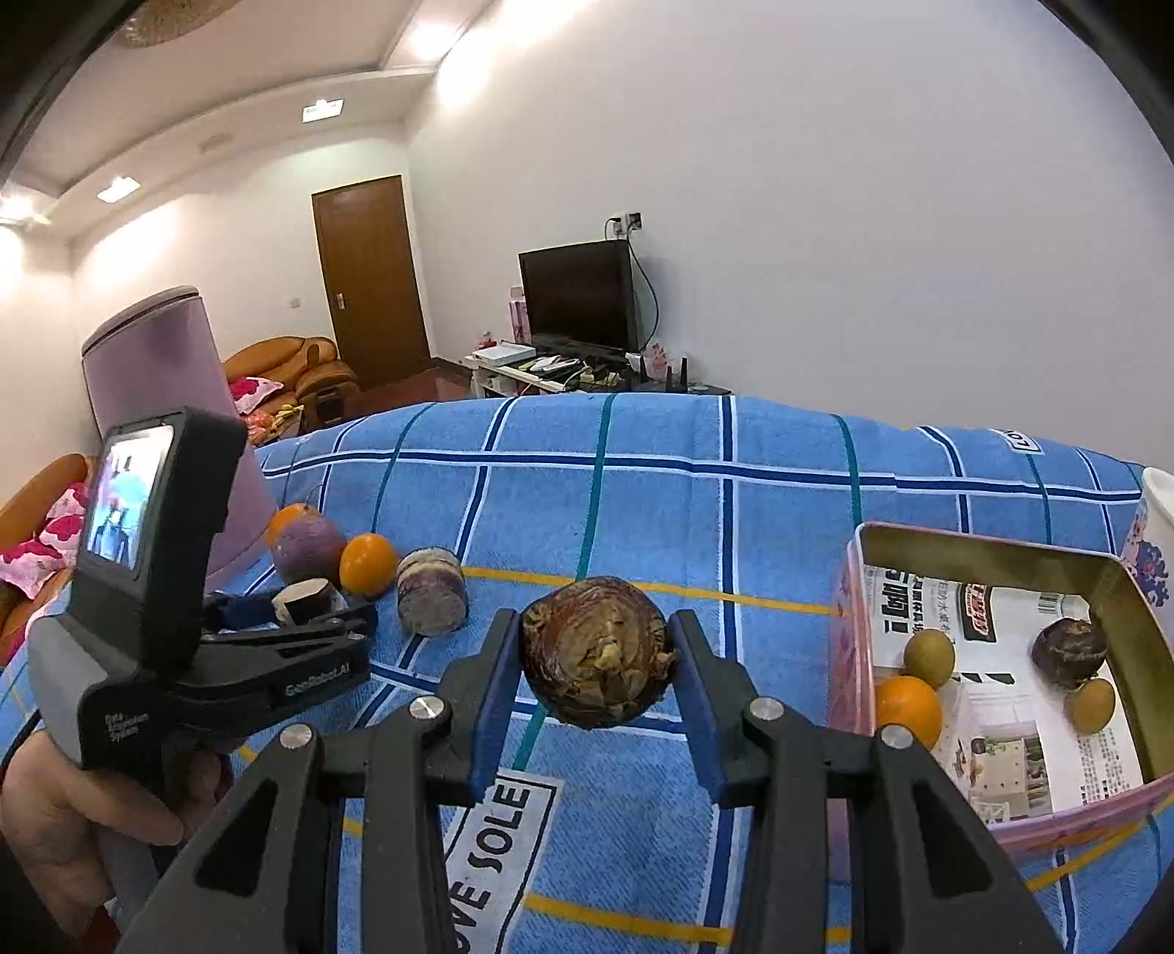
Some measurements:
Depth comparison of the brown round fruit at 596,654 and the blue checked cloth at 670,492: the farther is the blue checked cloth.
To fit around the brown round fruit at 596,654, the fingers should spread 38 millimeters.
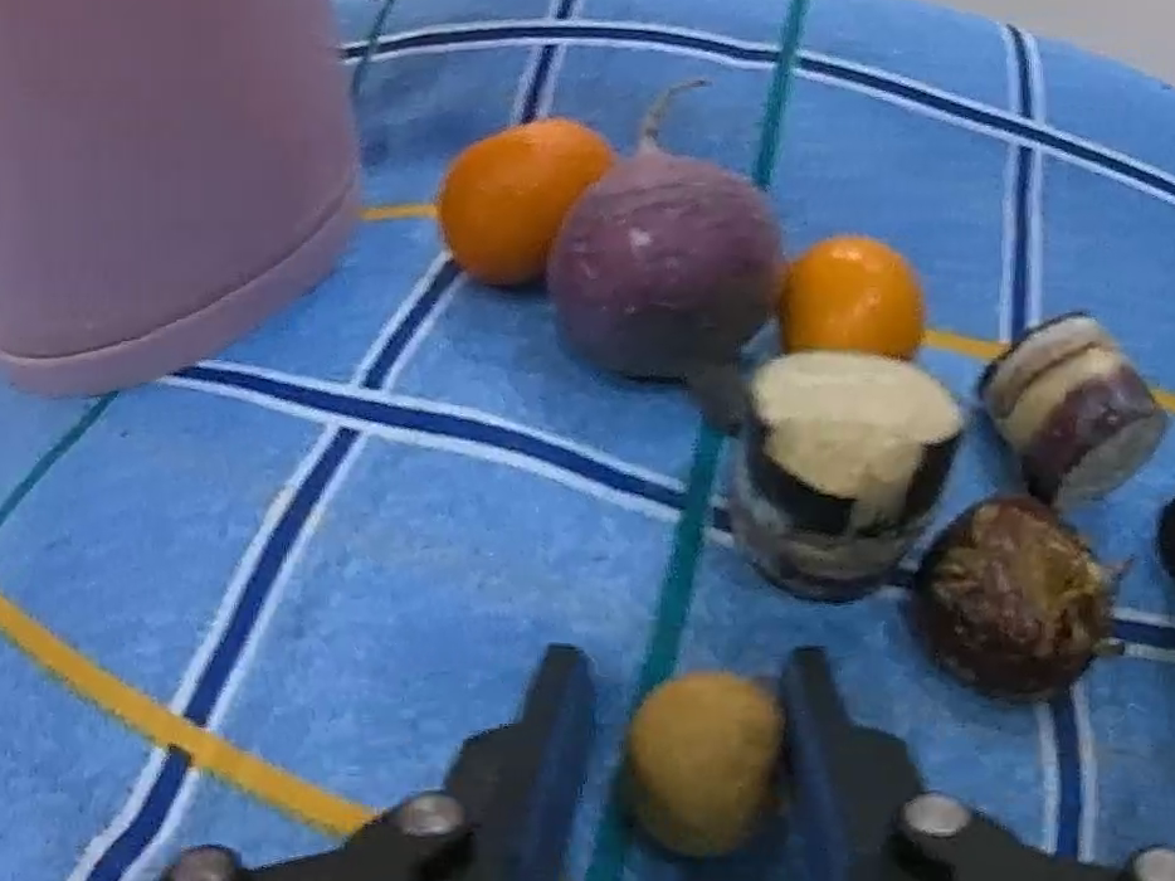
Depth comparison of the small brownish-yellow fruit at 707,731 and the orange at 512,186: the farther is the orange.
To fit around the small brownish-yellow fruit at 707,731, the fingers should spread 22 millimeters.
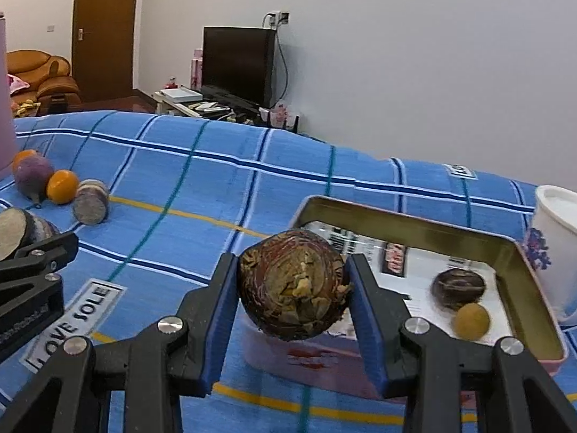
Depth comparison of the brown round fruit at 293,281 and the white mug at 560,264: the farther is the white mug.
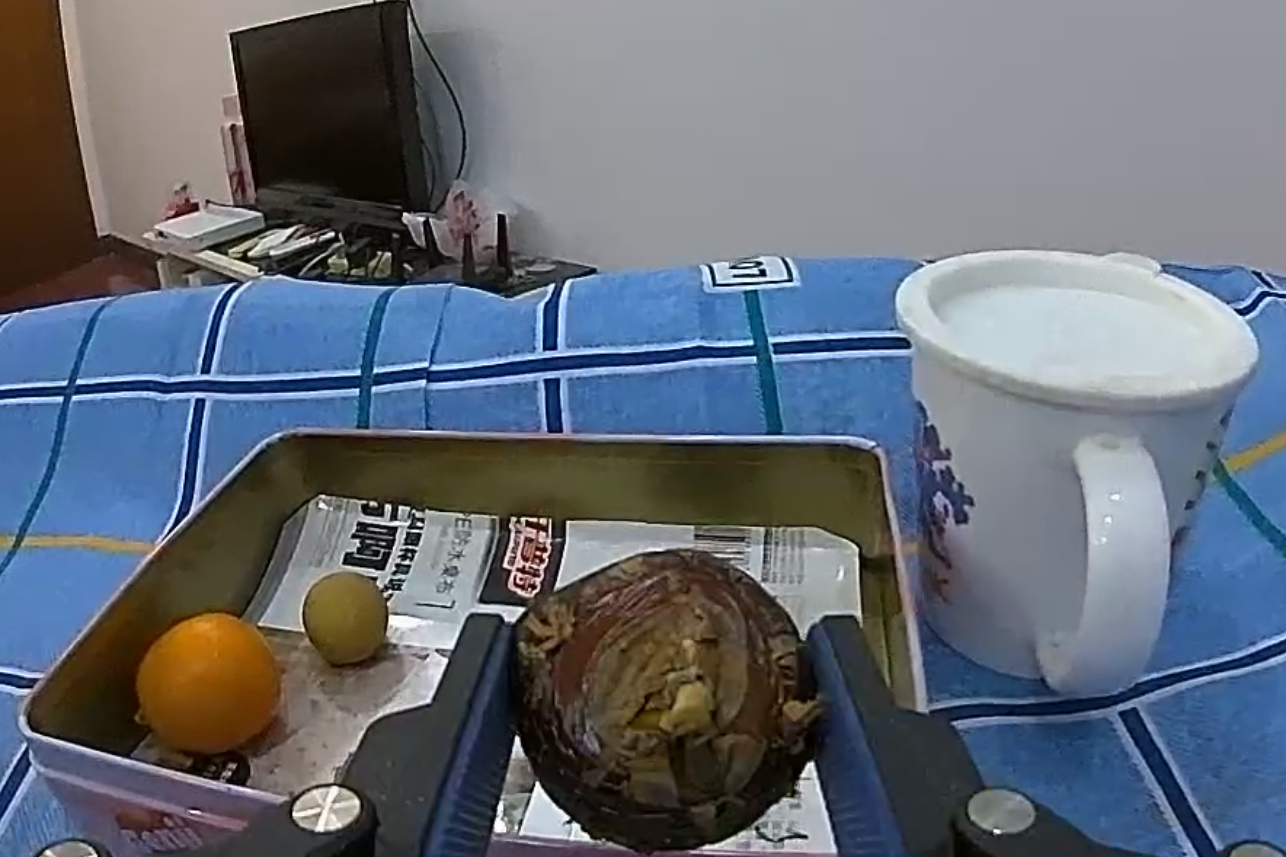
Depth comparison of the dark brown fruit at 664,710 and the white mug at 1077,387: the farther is the white mug.
